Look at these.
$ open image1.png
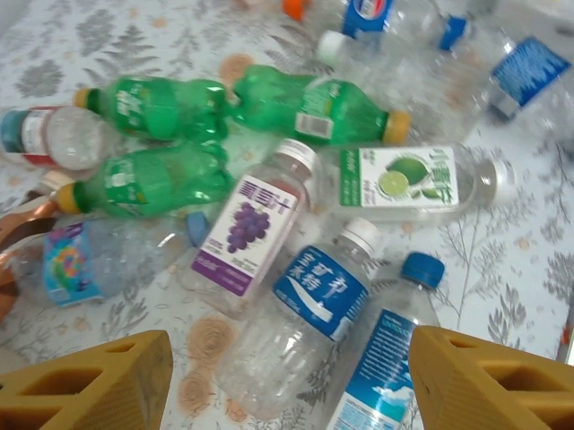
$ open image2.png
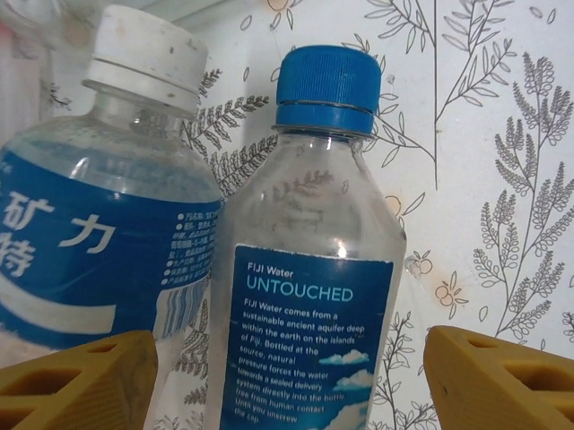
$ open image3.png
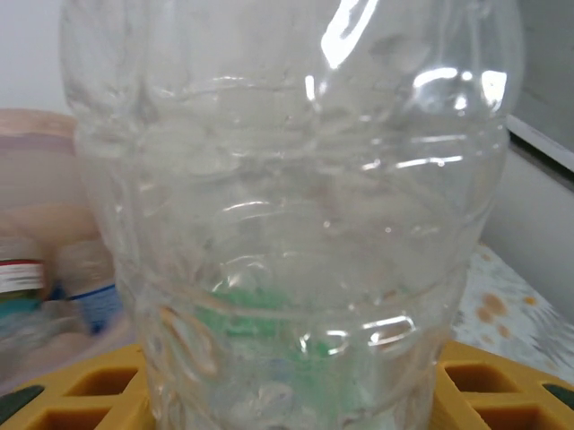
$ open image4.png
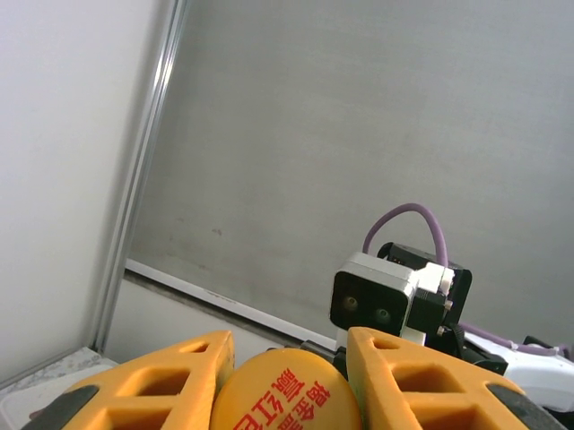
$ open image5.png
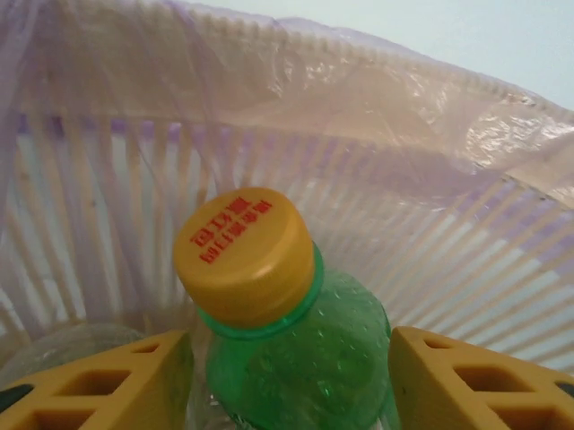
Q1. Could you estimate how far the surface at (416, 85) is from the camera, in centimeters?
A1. The depth is 8.6 cm.

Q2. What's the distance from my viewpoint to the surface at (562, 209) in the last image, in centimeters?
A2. Its depth is about 10.1 cm.

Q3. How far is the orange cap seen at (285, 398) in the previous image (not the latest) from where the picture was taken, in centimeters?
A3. Roughly 6.8 cm.

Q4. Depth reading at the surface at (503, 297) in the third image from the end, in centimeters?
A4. That's 67.1 cm.

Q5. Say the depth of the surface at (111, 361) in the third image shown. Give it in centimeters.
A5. Looks like 7.3 cm.

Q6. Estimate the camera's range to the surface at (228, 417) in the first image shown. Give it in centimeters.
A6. 28.8 cm.

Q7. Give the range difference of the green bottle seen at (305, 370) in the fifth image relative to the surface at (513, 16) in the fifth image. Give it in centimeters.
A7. Depth difference is -16.7 cm.

